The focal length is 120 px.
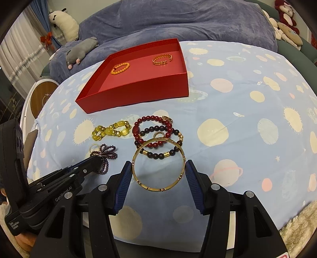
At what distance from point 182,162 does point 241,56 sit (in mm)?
376

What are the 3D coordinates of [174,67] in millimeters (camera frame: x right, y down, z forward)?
(39, -165, 276)

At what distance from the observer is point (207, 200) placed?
0.07 meters

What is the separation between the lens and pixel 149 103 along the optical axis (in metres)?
0.23

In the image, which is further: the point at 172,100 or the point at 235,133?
the point at 172,100

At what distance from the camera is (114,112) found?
0.24 meters

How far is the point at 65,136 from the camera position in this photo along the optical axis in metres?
0.25

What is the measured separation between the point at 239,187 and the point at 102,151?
21.3 centimetres

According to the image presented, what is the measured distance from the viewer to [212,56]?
0.922 feet

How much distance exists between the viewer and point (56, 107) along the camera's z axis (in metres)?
0.36

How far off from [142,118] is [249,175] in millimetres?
185

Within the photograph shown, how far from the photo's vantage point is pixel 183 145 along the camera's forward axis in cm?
16.7

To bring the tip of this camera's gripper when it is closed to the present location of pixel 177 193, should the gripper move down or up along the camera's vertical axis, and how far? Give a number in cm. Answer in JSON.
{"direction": "down", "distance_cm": 3.6}

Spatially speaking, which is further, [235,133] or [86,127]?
[86,127]

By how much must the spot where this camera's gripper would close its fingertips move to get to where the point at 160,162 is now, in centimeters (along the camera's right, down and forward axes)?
(0.1, 0.2, 3.3)

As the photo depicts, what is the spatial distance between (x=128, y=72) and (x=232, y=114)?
29.7 centimetres

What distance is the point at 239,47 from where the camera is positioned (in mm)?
301

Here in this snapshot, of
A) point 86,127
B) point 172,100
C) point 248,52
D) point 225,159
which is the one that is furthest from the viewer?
point 248,52

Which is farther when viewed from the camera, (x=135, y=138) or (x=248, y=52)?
(x=248, y=52)

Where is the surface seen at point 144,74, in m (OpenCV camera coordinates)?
(-0.039, -0.152, 0.291)

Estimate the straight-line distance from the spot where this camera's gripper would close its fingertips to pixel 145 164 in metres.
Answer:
0.04

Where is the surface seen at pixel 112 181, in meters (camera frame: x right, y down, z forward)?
(-0.036, 0.037, 0.086)

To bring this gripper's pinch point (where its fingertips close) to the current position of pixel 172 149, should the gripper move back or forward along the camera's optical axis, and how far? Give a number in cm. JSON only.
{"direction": "forward", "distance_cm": 4.0}

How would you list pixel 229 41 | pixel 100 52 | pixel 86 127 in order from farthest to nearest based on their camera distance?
pixel 100 52 > pixel 229 41 > pixel 86 127

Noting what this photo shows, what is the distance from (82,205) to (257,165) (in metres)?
0.20

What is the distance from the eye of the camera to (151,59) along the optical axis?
1.095 ft

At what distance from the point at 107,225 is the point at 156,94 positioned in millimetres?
204
